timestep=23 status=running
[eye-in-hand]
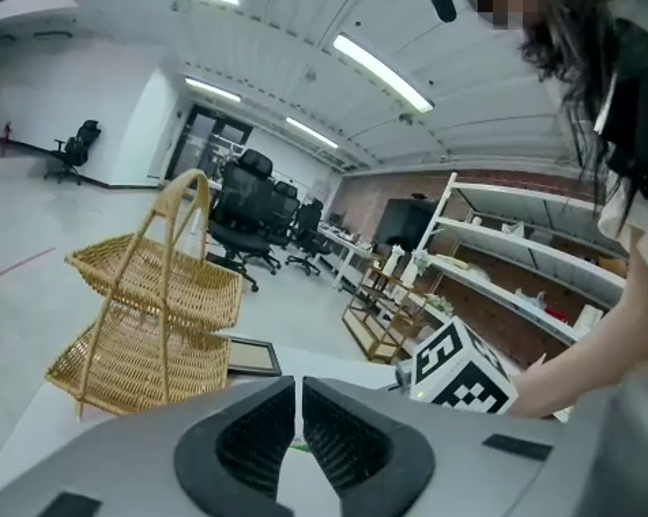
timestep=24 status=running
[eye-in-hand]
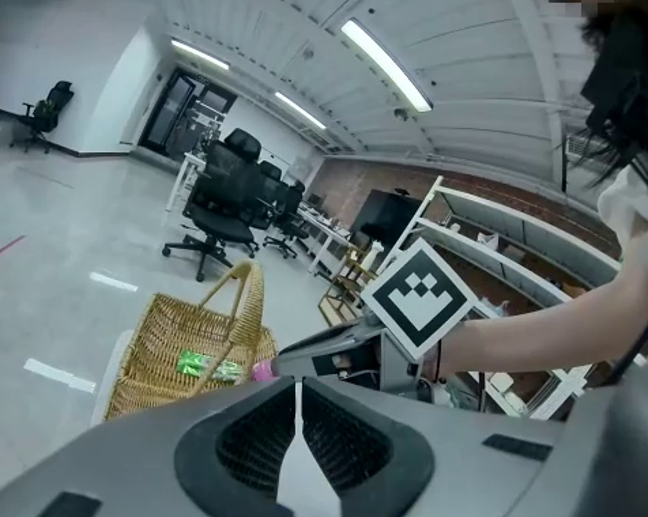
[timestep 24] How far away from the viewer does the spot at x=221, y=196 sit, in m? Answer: Close to 1.6 m.
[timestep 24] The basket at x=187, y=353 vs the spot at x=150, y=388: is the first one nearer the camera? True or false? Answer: False
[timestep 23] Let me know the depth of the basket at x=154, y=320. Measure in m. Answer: The camera is 0.3 m from the basket at x=154, y=320.
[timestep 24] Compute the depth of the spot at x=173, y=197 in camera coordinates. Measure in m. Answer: It's about 2.1 m away.
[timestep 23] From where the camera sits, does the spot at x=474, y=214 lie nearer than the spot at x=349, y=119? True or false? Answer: True
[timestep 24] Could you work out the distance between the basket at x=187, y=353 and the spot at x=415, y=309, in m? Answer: That's roughly 0.3 m.
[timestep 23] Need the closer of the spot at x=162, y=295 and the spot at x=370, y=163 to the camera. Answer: The spot at x=162, y=295.
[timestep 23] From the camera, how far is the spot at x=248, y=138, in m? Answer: Roughly 4.7 m from the viewpoint.
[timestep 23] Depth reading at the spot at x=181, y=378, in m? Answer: 0.3 m.
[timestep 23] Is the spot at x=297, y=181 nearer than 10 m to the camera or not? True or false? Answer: True
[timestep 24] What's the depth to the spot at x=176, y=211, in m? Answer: The depth is 2.3 m.
